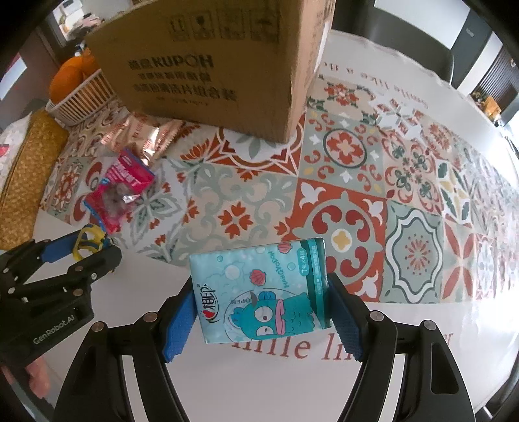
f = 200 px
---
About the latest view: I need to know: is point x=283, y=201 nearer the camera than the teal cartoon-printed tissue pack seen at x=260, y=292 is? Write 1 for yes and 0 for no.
0
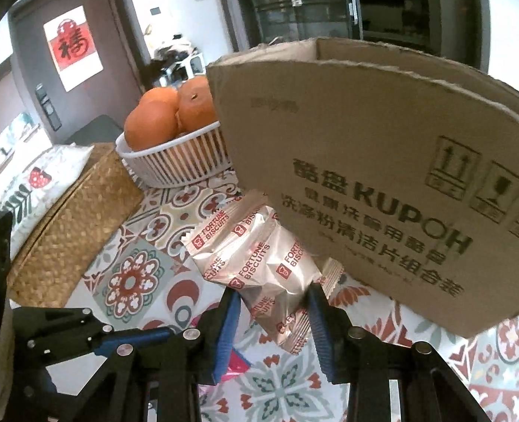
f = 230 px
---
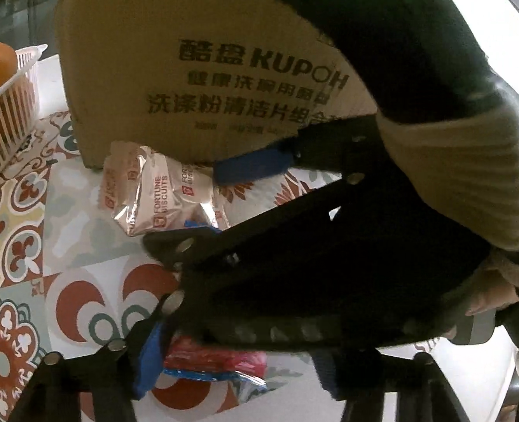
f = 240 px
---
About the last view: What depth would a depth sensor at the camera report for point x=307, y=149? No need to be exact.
121mm
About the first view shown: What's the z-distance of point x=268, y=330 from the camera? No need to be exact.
93mm
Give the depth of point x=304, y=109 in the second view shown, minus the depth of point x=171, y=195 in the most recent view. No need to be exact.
-21mm
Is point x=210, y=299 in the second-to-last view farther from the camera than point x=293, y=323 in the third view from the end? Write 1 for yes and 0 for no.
1
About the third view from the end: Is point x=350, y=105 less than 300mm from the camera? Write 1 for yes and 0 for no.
1
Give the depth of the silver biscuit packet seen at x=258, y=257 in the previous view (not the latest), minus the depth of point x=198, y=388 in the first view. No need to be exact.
-20mm
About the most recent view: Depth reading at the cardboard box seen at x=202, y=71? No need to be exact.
110mm
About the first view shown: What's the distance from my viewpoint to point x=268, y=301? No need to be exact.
94mm
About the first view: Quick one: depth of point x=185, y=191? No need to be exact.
175mm
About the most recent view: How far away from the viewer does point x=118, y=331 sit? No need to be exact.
96mm
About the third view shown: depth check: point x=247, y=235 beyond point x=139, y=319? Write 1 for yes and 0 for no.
0
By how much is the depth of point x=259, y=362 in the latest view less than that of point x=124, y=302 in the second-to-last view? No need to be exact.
94mm
